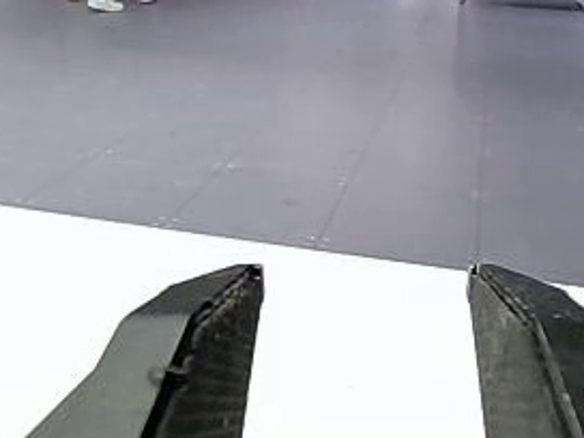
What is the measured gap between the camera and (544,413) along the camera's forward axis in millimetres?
62

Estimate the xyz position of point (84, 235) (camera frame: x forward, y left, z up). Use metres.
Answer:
(0.474, 0.141, -0.011)

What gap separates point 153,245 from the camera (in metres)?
0.461

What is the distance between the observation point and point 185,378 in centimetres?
6.7

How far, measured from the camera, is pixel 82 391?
0.220ft

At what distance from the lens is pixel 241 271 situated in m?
0.096

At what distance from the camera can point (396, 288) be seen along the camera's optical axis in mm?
407

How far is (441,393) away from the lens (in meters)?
0.321

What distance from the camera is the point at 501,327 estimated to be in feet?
0.256

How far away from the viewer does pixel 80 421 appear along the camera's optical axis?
2.49 inches
